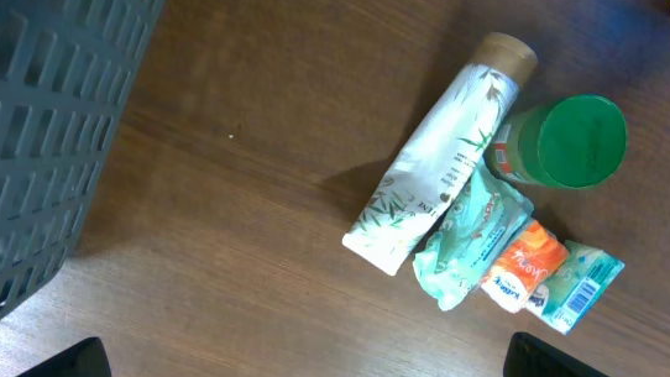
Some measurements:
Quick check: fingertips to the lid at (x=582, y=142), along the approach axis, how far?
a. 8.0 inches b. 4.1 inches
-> a. 8.0 inches
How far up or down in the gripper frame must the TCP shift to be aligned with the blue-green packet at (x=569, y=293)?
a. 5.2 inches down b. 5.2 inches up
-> a. 5.2 inches down
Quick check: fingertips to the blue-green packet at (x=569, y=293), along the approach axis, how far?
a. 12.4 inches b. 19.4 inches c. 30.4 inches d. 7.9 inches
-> d. 7.9 inches
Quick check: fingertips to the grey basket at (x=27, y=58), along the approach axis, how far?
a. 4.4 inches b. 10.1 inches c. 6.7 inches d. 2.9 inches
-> a. 4.4 inches
